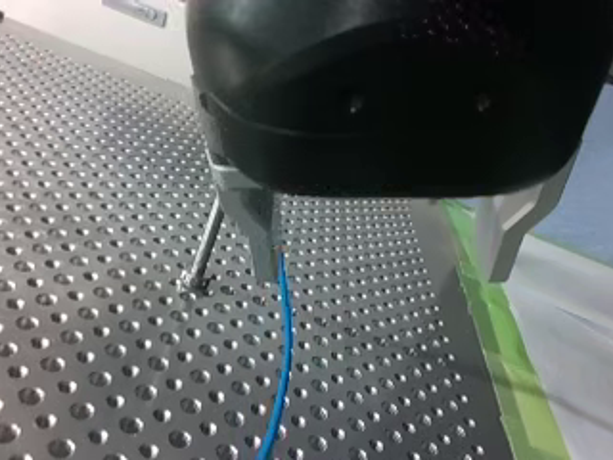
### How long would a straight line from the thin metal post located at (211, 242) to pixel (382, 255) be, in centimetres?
19 cm

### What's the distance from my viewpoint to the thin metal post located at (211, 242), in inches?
13 in

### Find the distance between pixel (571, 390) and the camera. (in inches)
16 in

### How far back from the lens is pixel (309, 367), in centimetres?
31 cm

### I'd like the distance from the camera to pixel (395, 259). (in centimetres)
48 cm

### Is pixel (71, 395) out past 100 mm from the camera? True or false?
True

